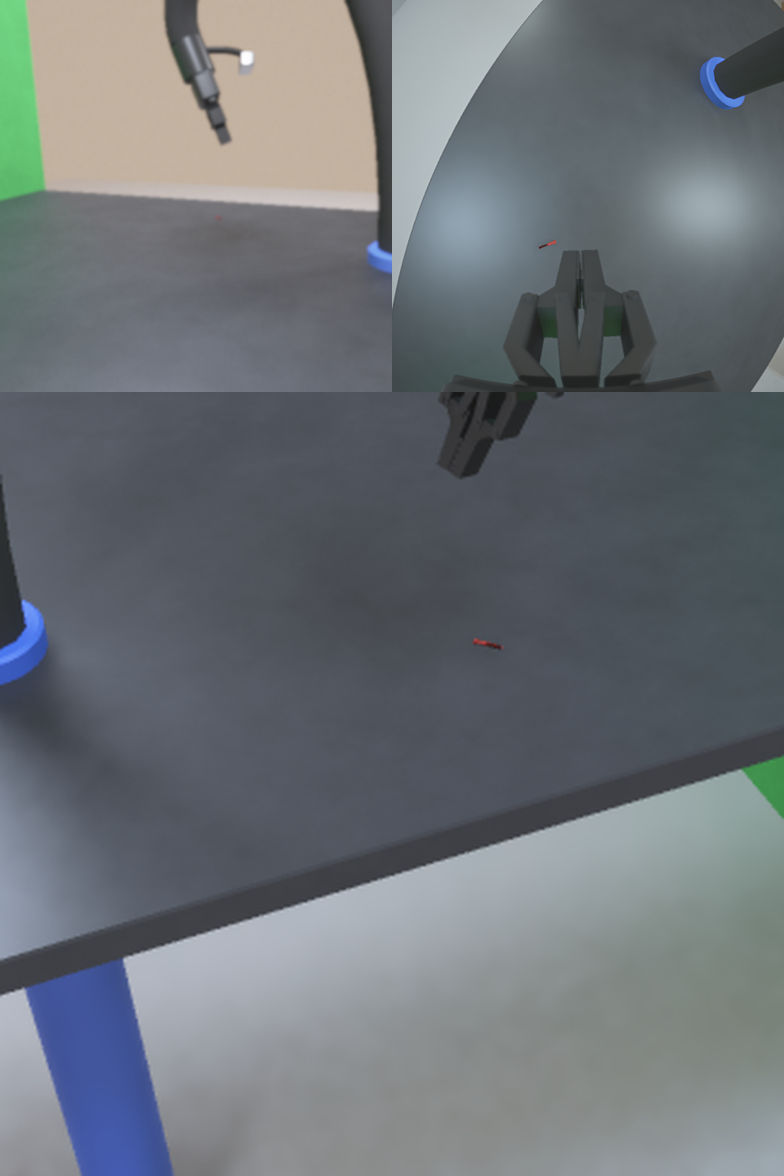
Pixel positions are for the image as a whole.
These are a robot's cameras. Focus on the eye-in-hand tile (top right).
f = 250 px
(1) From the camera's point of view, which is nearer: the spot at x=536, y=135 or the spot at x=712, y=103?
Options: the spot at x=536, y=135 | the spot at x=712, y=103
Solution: the spot at x=536, y=135
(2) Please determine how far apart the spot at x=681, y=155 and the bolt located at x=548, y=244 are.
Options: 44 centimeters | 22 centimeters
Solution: 22 centimeters
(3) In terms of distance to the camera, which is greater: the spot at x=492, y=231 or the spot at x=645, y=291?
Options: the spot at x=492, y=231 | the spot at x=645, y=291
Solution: the spot at x=645, y=291
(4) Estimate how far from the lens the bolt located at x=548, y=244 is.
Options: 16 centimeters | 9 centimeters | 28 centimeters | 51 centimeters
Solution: 28 centimeters
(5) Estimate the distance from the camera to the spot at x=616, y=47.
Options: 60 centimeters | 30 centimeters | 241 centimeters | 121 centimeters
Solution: 30 centimeters
